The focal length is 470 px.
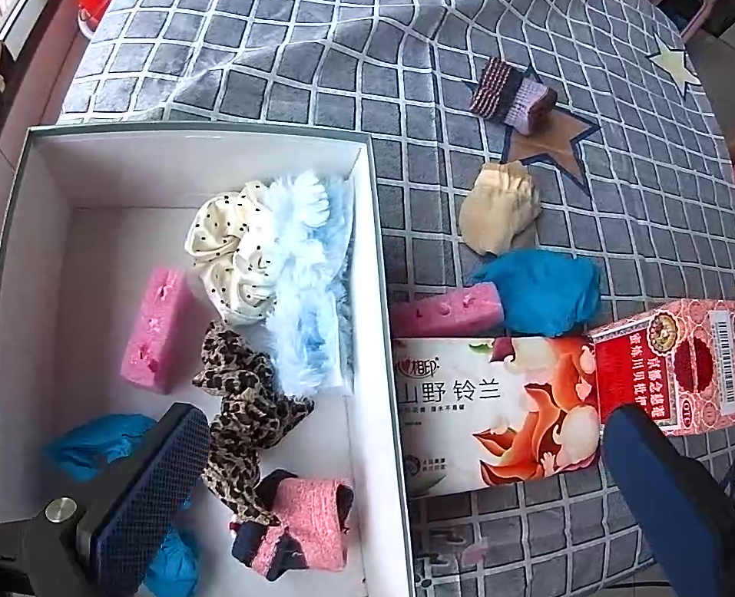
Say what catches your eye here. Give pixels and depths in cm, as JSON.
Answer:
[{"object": "white box", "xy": [367, 287], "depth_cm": 25.4}]

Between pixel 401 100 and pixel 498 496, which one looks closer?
pixel 498 496

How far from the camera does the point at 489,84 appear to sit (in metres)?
0.378

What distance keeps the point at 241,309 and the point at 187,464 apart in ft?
0.638

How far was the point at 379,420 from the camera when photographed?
238mm

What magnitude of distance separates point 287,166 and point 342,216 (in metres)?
0.047

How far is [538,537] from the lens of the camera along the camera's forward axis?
0.310 metres

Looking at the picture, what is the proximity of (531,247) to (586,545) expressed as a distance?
254mm

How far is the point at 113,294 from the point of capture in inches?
11.32

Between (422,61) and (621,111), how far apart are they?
10.16 inches

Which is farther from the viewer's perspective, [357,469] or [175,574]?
[357,469]

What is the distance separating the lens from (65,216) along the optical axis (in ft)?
0.921

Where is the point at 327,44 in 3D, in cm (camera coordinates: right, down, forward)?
(-3.8, -21.6, 36.1)

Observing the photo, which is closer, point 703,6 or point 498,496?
point 498,496

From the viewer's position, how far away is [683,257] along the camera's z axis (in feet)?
1.425

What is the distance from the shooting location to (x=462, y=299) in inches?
11.37

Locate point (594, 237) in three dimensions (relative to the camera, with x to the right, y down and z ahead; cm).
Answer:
(21.4, -5.6, 40.6)

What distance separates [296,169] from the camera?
284 millimetres
